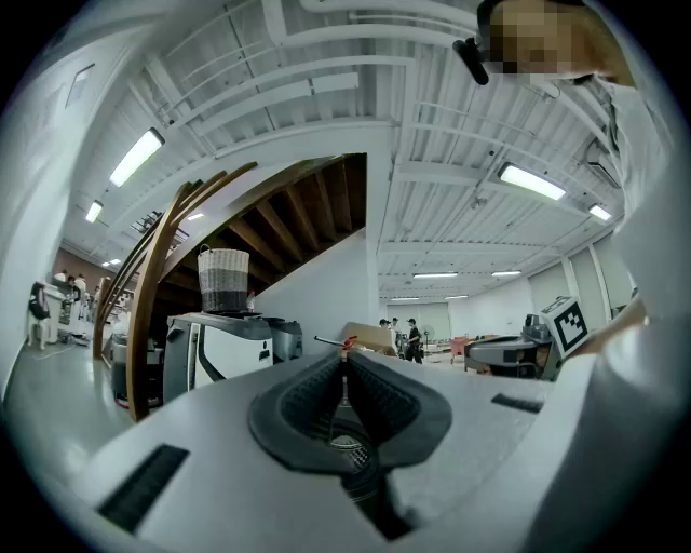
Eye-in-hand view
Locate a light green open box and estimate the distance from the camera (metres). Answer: I can't see the light green open box here.
From where this photo was taken, how far away is the wooden staircase seen at column 290, row 216? Answer: 1.5 m
What depth does the camera see the point at column 259, row 170 at? Answer: 1.2 m
Find the distance between the woven basket and the camera. Answer: 1.0 m
Range to the point at column 301, row 231? Answer: 1.8 m
